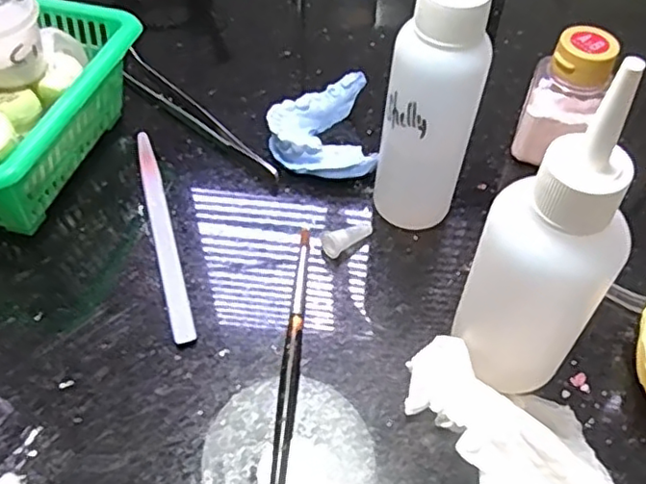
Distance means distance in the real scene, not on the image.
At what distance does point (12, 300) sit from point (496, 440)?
213 mm

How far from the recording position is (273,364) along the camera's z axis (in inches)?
10.48

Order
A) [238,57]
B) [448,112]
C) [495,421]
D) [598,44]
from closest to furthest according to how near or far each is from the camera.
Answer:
[495,421], [448,112], [598,44], [238,57]

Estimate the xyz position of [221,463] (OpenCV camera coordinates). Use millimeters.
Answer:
(-38, 84, 239)

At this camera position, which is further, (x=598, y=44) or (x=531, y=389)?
(x=598, y=44)

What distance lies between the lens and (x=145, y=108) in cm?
36.9

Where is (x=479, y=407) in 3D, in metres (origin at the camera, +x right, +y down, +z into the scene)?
(0.060, 0.063, 0.235)

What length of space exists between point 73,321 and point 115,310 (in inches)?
0.69

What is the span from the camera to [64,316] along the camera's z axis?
280 millimetres

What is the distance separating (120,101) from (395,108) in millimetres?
170

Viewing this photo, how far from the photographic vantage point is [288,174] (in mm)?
334

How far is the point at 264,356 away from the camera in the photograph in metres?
0.27

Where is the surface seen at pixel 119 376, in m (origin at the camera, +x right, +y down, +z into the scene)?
(-0.084, 0.056, 0.262)

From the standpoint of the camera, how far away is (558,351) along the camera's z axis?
23.6 centimetres

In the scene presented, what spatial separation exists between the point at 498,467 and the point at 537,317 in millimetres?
58

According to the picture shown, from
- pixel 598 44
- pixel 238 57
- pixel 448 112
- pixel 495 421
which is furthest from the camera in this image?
pixel 238 57

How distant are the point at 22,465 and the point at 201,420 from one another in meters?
0.07

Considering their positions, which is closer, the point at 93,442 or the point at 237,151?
the point at 93,442

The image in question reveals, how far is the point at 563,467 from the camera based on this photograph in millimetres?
230

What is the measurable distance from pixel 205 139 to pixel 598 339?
0.23 meters

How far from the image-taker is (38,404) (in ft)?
0.83

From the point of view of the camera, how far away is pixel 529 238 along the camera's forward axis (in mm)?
202

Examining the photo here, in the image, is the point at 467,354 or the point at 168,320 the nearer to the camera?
the point at 467,354
